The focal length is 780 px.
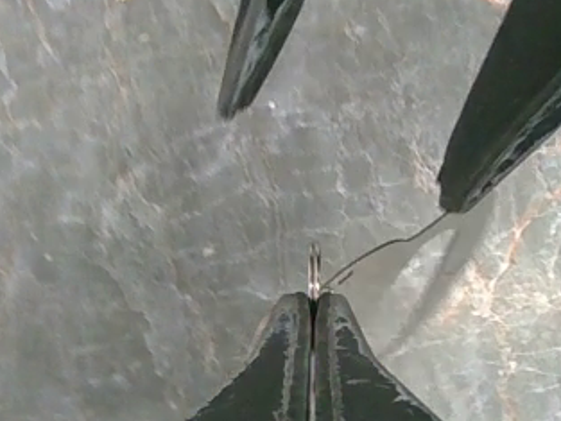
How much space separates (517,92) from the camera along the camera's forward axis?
14.6 cm

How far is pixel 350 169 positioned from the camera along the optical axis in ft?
1.231

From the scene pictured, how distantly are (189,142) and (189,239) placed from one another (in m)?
0.049

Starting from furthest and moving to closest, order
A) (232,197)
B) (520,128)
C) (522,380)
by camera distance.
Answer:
(232,197), (522,380), (520,128)

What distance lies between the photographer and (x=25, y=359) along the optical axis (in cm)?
35.1

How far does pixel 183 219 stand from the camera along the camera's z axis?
0.369 meters

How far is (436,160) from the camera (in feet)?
1.234

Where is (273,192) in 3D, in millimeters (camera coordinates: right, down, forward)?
(-3, -9, 373)

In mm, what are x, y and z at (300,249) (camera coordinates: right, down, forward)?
(10, 18, 363)

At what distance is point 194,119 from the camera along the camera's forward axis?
385 mm

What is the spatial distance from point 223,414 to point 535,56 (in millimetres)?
93

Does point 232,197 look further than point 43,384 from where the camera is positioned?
Yes

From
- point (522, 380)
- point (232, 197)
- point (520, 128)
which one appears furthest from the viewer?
point (232, 197)

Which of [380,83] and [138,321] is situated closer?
[138,321]

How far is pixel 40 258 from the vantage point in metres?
0.365

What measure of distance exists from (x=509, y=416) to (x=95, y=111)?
0.243 meters

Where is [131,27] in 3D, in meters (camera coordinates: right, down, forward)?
(-0.075, -0.093, 0.402)

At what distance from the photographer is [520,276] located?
35.7 cm

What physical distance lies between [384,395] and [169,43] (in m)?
0.328

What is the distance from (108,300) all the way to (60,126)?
0.091 metres

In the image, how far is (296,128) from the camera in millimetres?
383

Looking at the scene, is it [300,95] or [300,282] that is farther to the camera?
[300,95]

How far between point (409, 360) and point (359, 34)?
16.7 centimetres
